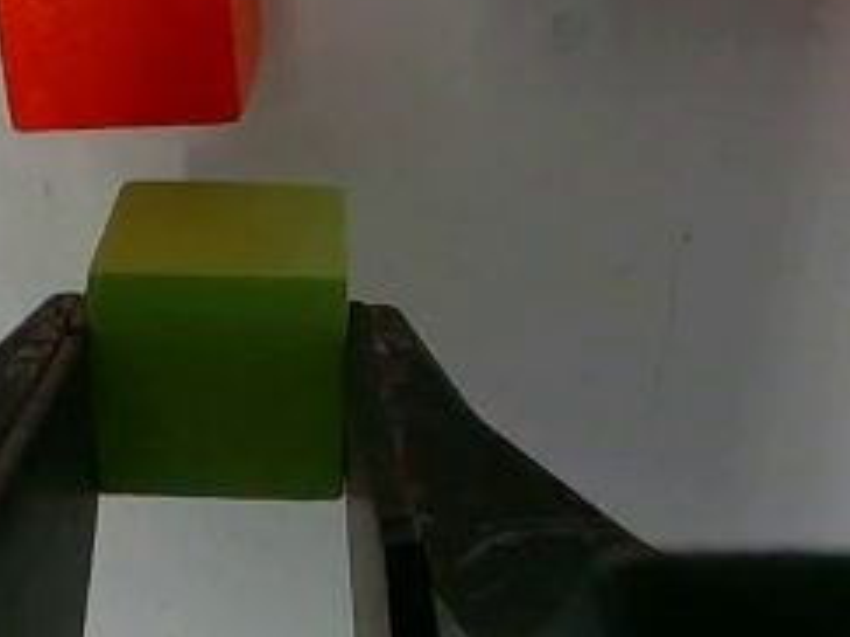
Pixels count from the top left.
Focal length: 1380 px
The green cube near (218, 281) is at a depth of 13 centimetres.
